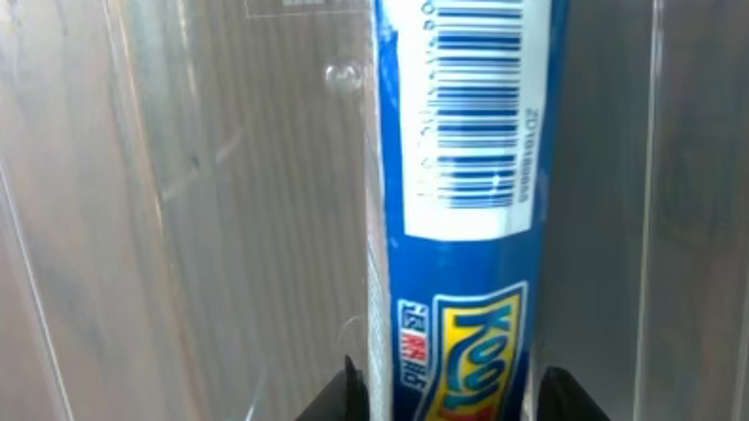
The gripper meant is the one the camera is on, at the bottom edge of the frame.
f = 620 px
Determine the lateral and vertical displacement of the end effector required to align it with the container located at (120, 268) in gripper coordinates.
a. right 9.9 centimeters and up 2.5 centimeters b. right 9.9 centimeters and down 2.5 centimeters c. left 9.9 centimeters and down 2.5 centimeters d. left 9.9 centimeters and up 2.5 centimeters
c

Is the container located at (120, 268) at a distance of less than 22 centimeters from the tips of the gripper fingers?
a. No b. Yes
b

